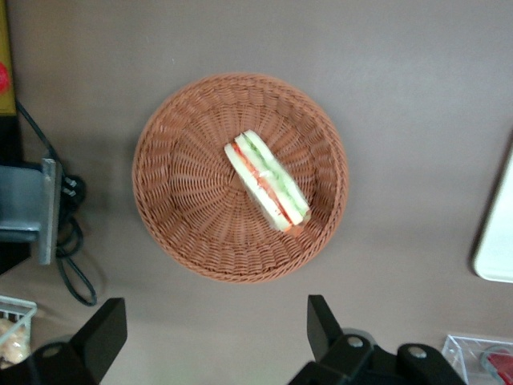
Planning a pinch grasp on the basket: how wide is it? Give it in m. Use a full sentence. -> The estimated width of the basket is 0.290 m.
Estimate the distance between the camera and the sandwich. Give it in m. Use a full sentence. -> The sandwich has a depth from the camera of 0.379 m.
